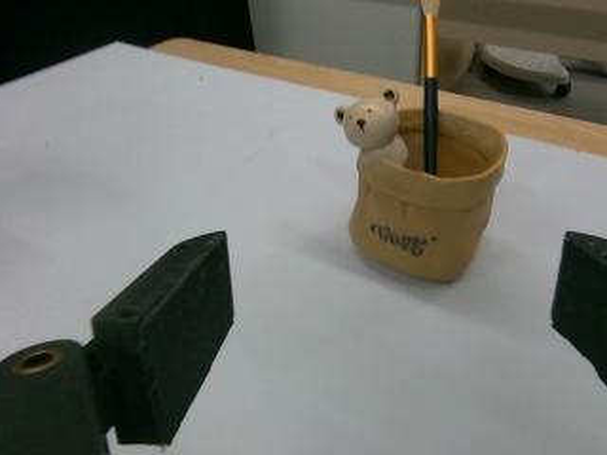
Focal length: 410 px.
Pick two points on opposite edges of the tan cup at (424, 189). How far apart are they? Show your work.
True size ~ 9.5 cm
Endpoints: (401, 270), (448, 112)
Apparent size = sqrt((448 - 401)**2 + (270 - 112)**2) = 165 px
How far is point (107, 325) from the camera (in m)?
0.062
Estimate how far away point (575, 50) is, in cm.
128.0
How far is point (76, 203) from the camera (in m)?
0.313
